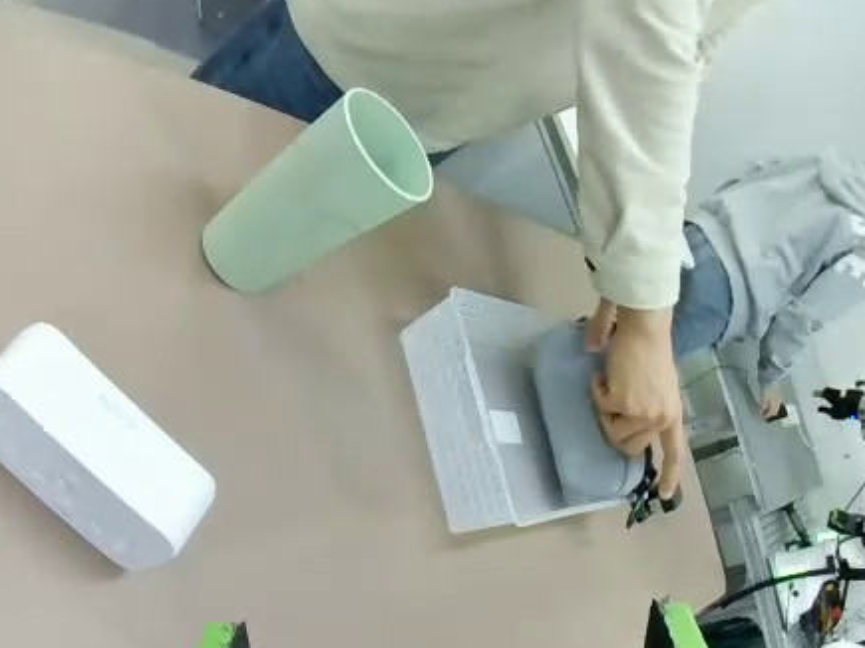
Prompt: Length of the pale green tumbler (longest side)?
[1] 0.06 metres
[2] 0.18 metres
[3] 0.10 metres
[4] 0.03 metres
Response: [2] 0.18 metres

